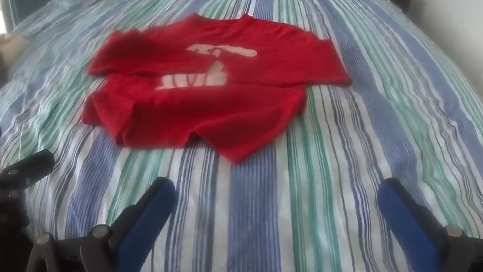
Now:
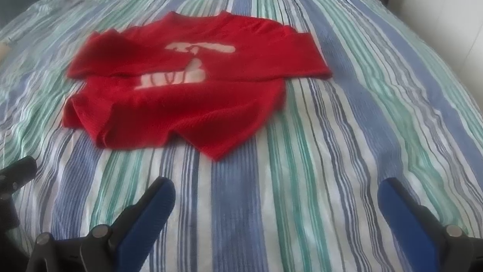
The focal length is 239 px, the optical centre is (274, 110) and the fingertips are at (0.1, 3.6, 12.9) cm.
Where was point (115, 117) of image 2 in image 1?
[136, 116]
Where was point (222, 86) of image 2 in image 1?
[244, 90]
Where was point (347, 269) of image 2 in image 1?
out of view
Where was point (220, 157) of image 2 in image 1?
[240, 161]
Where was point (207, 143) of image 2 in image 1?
[228, 146]
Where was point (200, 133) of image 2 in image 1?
[221, 136]
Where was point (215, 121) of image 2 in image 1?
[236, 124]
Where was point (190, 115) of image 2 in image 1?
[212, 118]
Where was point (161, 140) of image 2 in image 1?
[181, 141]
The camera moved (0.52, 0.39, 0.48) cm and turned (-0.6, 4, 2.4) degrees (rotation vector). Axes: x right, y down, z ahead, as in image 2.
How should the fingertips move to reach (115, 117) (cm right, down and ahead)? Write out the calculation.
In image 1: (136, 116)
Lens distortion: too large to triangulate
Depth by eye ≈ 25.6 cm
Right of the camera ≈ -20.3 cm
Down from the camera ≈ 1.0 cm
From the fingertips = (right, down, depth) - fingertips = (-20.3, 1.0, 25.6) - (0.1, 3.6, 12.9) = (-20.4, -2.6, 12.7) cm
Between the fingers? no
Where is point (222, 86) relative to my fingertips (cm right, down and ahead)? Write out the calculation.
In image 1: (244, 90)
Lens distortion: small
Without the rotation = (244, 90) rotated by (0.6, -4, -2.4) degrees = (226, 89)
Shift in x = 226 - 222 = 4 px, too small to triangulate
Depth by eye ≈ 31.4 cm
Right of the camera ≈ -7.0 cm
Down from the camera ≈ -3.1 cm
From the fingertips = (right, down, depth) - fingertips = (-7.0, -3.1, 31.4) - (0.1, 3.6, 12.9) = (-7.1, -6.7, 18.5) cm
Between the fingers? no
